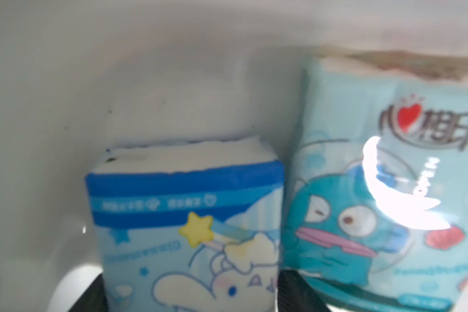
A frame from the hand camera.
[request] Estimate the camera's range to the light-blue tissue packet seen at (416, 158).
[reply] Roughly 68 mm
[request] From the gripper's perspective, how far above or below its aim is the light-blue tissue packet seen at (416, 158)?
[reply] 52 mm up
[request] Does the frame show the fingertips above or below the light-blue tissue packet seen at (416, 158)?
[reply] Below
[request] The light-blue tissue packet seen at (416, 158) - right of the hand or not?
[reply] Yep
